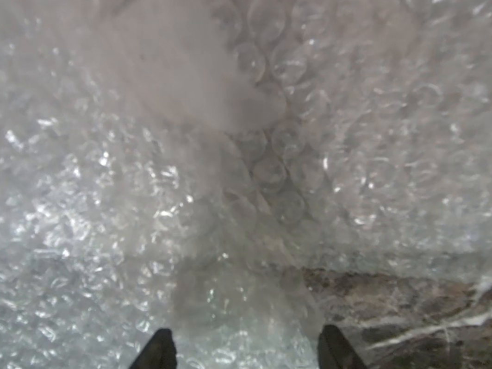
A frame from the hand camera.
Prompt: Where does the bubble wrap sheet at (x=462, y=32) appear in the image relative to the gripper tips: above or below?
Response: above

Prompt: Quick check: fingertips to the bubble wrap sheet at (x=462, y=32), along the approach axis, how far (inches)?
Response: 0.8in

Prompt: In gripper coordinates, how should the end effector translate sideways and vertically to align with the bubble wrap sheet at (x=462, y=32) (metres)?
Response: right 0.052m, up 0.081m

